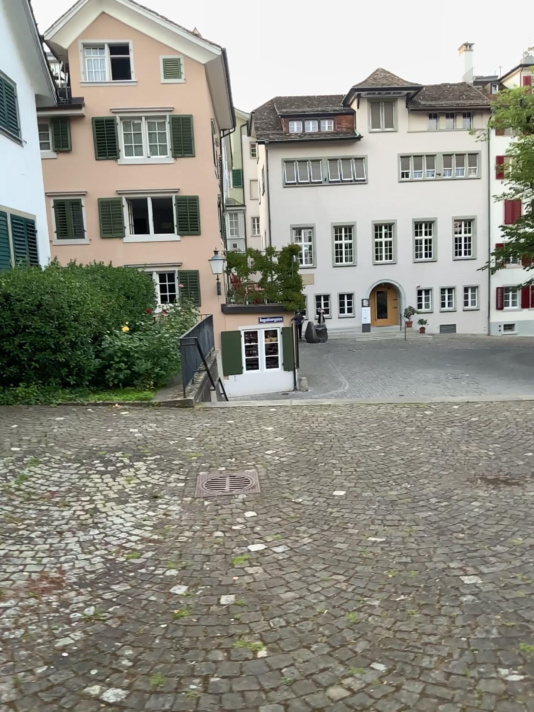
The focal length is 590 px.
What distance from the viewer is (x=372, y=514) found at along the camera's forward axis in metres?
4.47

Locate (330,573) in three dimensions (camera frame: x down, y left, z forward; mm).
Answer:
(1299, -373, 3512)

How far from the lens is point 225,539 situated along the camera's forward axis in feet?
13.4

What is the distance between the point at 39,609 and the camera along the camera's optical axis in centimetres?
314

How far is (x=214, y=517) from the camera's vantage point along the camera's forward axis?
178 inches

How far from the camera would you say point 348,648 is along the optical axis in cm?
270

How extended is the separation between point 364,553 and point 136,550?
149 cm

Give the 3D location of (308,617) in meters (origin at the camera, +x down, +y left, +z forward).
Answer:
(1.33, -0.21, 3.00)

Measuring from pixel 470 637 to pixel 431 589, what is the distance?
480 mm

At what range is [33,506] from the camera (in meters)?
4.68

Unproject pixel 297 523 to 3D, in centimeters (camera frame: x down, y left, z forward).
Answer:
(125, -22, 438)

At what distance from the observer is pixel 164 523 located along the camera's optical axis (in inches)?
173

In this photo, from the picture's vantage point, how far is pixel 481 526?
163 inches

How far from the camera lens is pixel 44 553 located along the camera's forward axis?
3.87 metres
